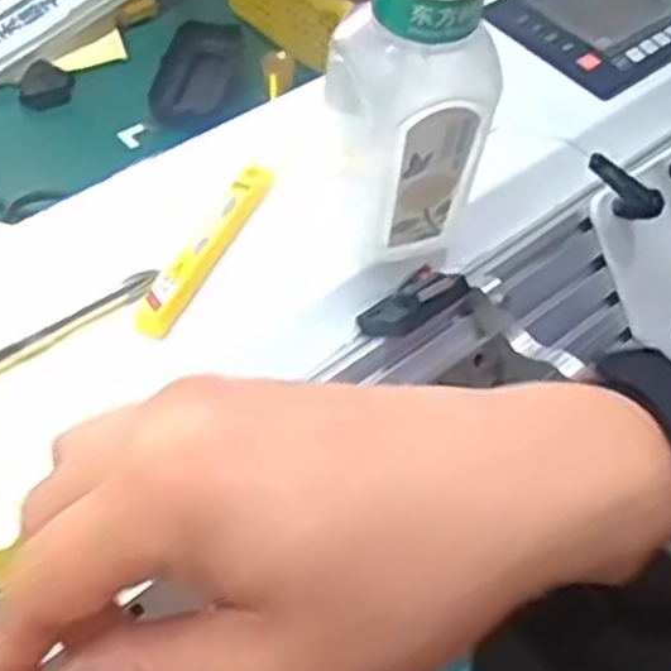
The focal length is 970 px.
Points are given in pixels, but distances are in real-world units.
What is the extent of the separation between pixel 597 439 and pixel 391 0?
178mm

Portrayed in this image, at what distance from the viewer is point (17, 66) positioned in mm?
697

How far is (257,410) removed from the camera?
0.24 meters

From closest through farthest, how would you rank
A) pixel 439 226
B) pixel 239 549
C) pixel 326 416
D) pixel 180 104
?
pixel 239 549 → pixel 326 416 → pixel 439 226 → pixel 180 104

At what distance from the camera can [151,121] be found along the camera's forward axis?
677 mm

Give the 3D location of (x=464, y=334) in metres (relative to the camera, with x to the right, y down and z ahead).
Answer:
(0.057, -0.001, 0.433)

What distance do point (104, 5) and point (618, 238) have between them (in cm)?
45.2

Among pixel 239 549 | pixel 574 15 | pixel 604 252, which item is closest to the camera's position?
pixel 239 549

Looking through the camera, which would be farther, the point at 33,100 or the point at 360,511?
the point at 33,100

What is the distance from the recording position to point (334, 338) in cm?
42.6

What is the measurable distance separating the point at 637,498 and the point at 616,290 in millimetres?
255

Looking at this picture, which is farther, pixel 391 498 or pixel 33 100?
pixel 33 100

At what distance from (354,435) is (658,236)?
11.94 inches

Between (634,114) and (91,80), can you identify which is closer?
(634,114)

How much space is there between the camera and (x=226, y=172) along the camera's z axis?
0.44m

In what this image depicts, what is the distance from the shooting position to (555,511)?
23.5 centimetres

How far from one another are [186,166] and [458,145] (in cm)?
13.0

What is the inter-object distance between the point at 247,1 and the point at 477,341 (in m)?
0.43

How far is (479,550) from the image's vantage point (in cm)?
22.9

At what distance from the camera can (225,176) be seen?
0.44 meters

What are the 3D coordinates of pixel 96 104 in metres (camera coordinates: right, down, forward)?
(-0.176, -0.170, 0.699)

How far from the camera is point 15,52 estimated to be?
697mm

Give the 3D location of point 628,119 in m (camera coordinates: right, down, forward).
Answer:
(0.145, -0.107, 0.478)
